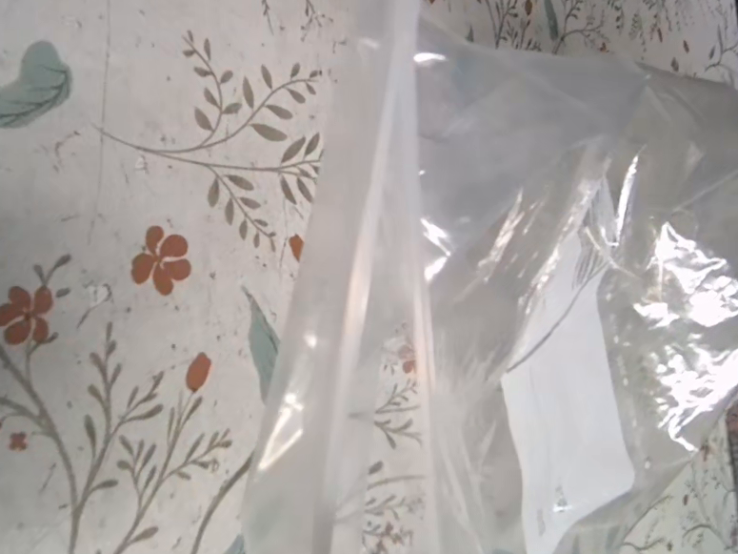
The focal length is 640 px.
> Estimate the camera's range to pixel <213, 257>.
6.8 inches
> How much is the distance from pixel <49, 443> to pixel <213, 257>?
2.3 inches
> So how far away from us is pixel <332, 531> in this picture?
7.6 inches
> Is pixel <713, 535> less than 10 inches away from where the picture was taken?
Nope
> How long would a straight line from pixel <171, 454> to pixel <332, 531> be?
2.3 inches
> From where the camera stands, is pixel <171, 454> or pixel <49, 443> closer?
Pixel <49, 443>
